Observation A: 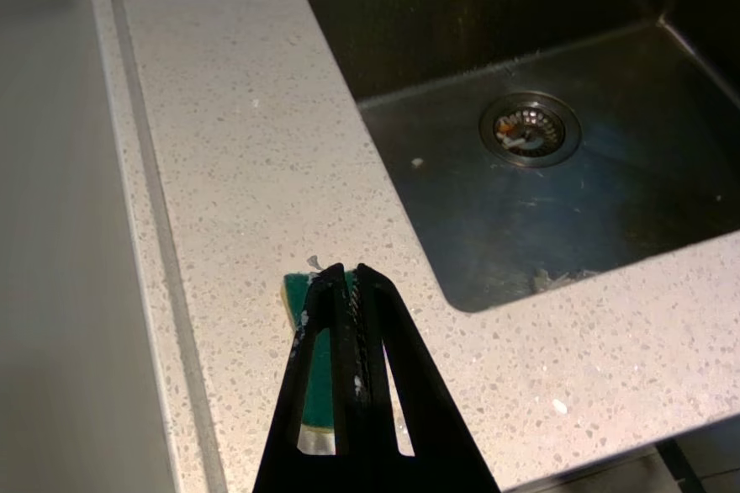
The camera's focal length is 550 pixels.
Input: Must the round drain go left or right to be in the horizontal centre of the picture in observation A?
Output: left
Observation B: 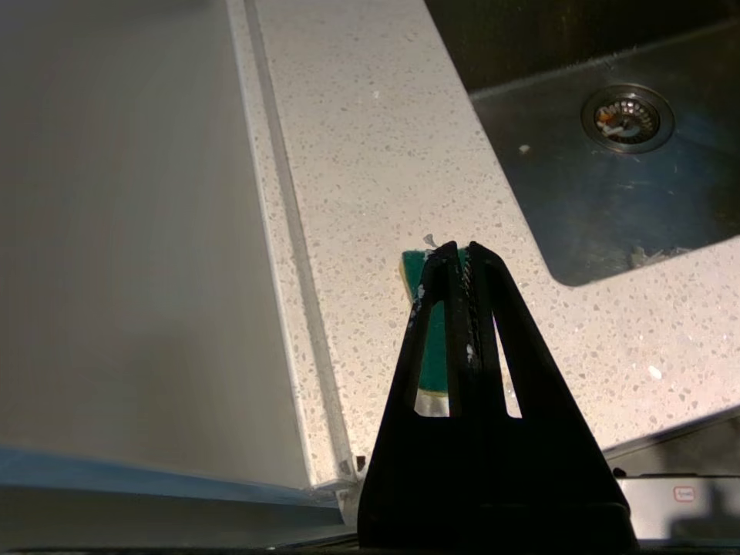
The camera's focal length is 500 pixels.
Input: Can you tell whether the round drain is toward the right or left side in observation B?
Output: right
